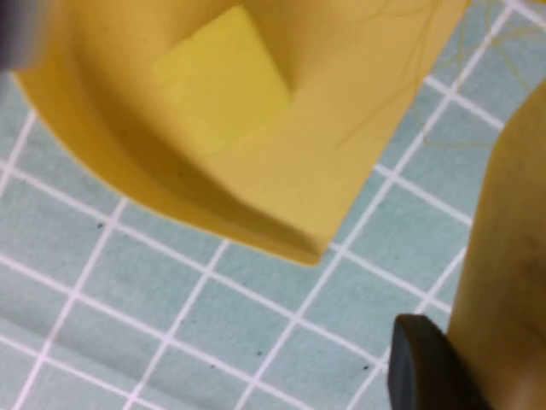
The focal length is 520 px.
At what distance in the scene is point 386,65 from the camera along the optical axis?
20.8 cm

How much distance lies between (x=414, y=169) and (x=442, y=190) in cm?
1.6

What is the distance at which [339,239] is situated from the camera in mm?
232

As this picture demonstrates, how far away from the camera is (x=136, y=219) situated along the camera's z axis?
0.229 meters

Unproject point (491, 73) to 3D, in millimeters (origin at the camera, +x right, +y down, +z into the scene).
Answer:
(88, -57, 209)

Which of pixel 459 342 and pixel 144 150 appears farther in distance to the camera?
pixel 144 150

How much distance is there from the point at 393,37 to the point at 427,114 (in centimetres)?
3.4

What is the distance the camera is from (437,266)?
23.7cm

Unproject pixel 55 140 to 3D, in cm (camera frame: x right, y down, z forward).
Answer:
(-9.0, -3.1, 21.7)

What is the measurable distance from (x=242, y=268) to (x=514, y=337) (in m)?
0.163

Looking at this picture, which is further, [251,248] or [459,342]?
[251,248]

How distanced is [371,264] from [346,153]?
0.053m

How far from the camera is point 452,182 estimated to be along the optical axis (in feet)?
0.734

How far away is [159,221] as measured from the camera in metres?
0.229

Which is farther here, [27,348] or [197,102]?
[27,348]

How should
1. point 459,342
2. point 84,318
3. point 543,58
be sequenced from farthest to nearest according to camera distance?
point 84,318, point 543,58, point 459,342

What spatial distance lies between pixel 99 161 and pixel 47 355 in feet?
0.336

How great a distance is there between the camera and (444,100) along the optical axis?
0.212 meters

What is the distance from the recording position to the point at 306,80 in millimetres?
209

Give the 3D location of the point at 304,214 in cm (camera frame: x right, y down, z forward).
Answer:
(1.5, -0.1, 22.8)

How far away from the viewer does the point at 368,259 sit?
23.5cm

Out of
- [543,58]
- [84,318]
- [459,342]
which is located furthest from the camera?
[84,318]

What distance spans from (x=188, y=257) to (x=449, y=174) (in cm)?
12.0
